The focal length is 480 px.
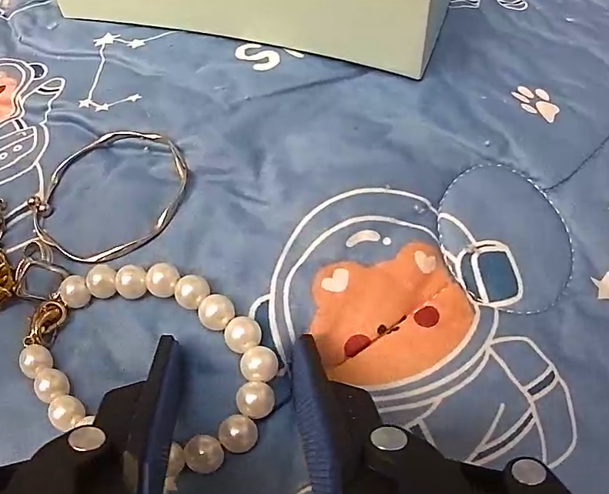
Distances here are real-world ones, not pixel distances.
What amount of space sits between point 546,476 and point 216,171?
12.7 cm

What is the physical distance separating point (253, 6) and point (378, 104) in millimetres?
65

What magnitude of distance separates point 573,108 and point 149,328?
0.603 ft

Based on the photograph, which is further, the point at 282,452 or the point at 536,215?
the point at 536,215

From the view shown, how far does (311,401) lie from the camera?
96 mm

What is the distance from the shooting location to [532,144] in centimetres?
16.2

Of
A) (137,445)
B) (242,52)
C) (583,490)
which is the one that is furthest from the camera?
(242,52)

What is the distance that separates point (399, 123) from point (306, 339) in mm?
87

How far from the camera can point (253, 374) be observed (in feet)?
0.379

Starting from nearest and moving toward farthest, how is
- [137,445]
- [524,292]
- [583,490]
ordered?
[137,445] < [583,490] < [524,292]

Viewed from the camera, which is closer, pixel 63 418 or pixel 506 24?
pixel 63 418

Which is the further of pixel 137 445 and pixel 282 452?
pixel 282 452

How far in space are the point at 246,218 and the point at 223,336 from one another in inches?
1.48

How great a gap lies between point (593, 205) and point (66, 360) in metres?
0.179

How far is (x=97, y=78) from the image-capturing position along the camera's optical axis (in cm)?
18.0

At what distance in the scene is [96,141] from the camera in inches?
6.23

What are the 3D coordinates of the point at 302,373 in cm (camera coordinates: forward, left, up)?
(10.7, 0.0, -2.9)

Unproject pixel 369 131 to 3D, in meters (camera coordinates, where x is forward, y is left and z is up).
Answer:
(0.161, -0.023, 0.040)

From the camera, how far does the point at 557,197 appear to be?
15.1 cm

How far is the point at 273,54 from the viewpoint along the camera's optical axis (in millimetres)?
185

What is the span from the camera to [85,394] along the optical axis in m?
0.111

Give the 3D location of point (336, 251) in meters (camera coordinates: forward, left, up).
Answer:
(0.137, -0.009, -0.001)

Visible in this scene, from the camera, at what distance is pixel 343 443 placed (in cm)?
8.1
